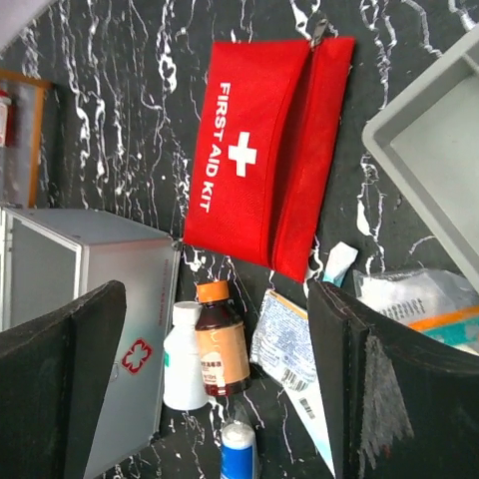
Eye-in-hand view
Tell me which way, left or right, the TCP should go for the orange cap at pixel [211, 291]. Left
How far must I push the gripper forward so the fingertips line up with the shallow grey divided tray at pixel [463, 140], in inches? 4.9in
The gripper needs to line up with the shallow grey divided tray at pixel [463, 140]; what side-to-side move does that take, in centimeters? Right by 15.5cm
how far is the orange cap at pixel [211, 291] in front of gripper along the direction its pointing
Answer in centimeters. 10.8cm
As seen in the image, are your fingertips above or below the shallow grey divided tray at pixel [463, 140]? Below
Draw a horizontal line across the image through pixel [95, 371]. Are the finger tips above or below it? Above
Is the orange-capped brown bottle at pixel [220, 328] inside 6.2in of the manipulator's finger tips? No
